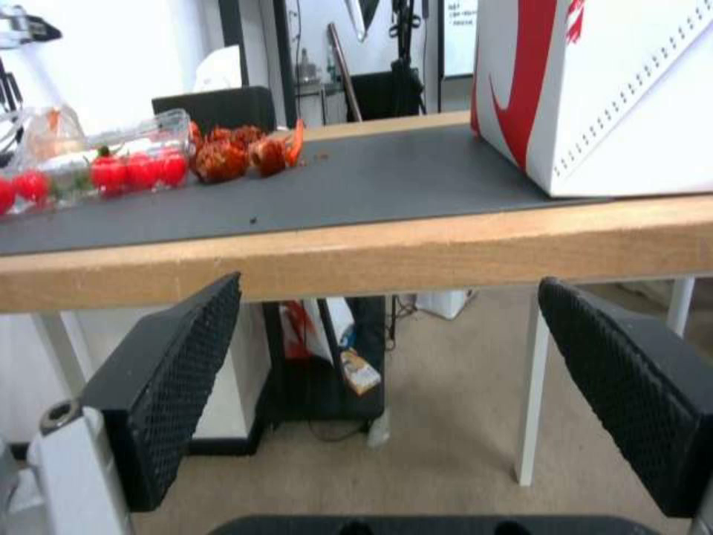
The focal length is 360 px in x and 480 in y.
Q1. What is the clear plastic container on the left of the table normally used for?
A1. Holding food

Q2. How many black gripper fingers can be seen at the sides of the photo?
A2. There are two black gripper fingers.

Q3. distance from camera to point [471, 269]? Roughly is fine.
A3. ~19 cm

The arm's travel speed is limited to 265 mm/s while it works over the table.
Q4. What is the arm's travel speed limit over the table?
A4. 265 mm/s

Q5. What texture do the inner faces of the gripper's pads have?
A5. A fine bumpy grid

